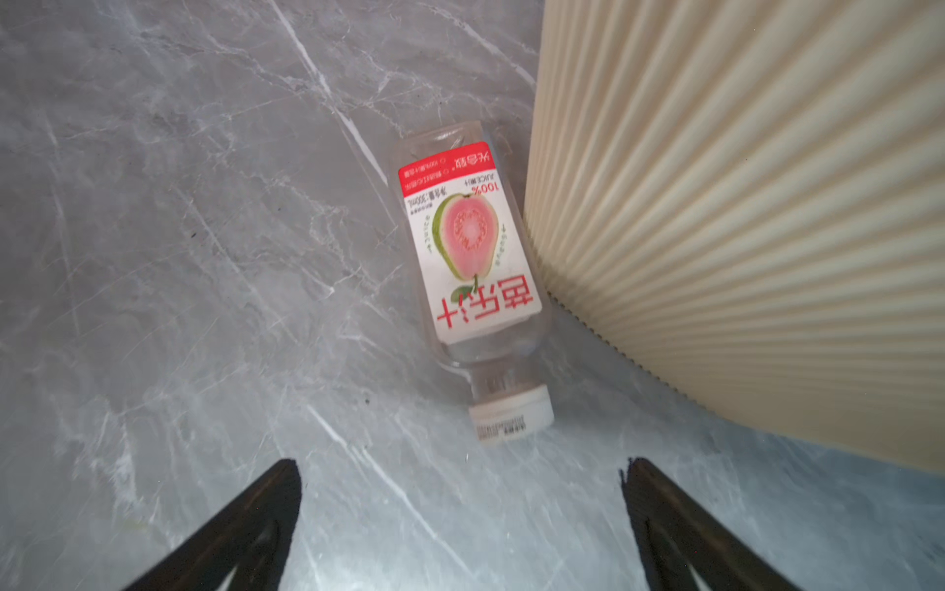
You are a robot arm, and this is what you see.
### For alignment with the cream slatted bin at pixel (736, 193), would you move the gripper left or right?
Confirmed: right.

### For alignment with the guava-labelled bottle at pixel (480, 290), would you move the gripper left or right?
Confirmed: right.

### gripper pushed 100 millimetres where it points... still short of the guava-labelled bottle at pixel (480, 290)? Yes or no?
No

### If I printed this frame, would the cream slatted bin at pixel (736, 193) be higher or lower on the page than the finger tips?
In the frame, the cream slatted bin at pixel (736, 193) appears higher than the finger tips.

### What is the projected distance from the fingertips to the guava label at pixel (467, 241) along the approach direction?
0.094 metres more.

